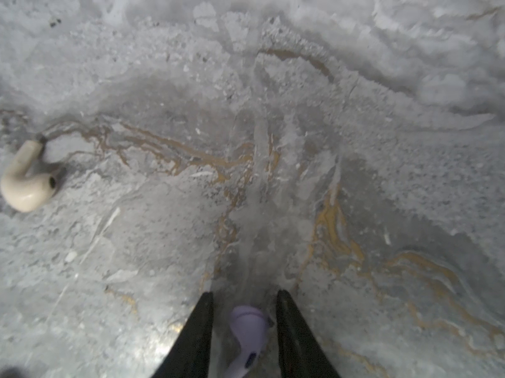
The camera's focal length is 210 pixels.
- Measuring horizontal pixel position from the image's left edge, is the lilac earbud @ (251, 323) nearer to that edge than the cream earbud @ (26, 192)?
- no
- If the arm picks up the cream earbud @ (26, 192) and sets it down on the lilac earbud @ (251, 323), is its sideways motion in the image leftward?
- no
